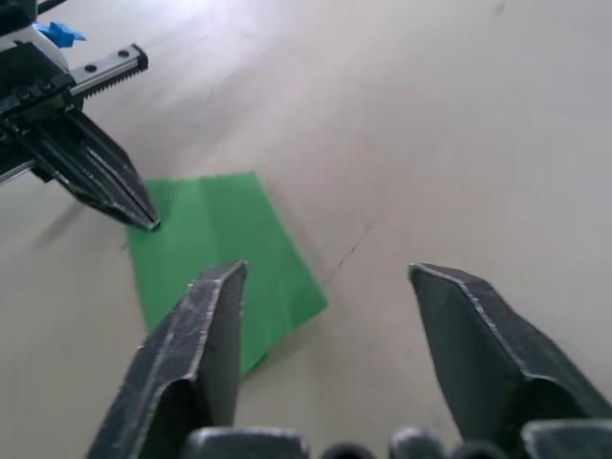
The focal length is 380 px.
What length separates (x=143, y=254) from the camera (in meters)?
0.17

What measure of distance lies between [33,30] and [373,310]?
19.0 centimetres

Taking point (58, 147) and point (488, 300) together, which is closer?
point (488, 300)

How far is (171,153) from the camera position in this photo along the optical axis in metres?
0.21

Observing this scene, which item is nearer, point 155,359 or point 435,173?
point 155,359

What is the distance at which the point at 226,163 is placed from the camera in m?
0.20

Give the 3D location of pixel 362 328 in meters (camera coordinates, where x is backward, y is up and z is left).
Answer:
(-0.126, -0.034, -0.019)

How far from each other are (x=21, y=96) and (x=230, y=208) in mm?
104

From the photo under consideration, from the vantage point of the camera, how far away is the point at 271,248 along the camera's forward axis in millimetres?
157

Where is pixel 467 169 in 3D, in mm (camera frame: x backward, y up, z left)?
(-152, 23, -66)

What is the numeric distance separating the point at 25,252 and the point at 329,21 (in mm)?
233

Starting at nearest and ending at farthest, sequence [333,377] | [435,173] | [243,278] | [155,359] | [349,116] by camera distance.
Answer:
[155,359] < [243,278] < [333,377] < [435,173] < [349,116]

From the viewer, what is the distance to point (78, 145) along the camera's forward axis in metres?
0.17

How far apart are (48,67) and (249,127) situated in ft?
0.32

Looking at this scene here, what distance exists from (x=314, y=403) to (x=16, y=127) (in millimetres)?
177

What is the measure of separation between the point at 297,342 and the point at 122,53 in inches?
6.74

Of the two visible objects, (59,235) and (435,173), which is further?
(59,235)

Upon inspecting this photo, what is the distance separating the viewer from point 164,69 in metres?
0.27

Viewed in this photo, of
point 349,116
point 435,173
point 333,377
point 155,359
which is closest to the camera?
point 155,359

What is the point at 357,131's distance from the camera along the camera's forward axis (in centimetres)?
18.3

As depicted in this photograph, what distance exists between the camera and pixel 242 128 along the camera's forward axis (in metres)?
0.21

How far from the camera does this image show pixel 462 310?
74 mm

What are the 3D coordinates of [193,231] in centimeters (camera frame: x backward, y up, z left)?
(-17.4, -0.3, 5.2)
